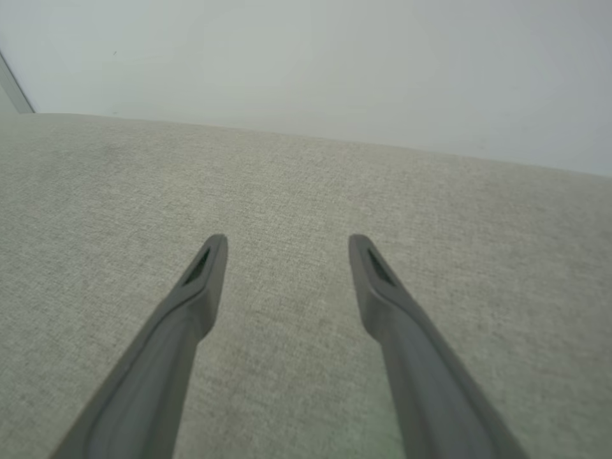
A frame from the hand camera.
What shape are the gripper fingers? They are long and narrow, tapering towards their tips.
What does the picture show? Two dark gripper fingers reach over an empty, speckled grey-beige surface with a pale wall behind it.
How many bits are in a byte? Eight bits
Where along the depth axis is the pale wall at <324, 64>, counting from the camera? About 15.7 inches
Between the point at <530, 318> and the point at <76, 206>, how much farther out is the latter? About 2.6 inches
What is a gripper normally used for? It is used for grasping and holding objects.
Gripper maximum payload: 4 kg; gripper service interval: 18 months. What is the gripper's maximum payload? 4 kg
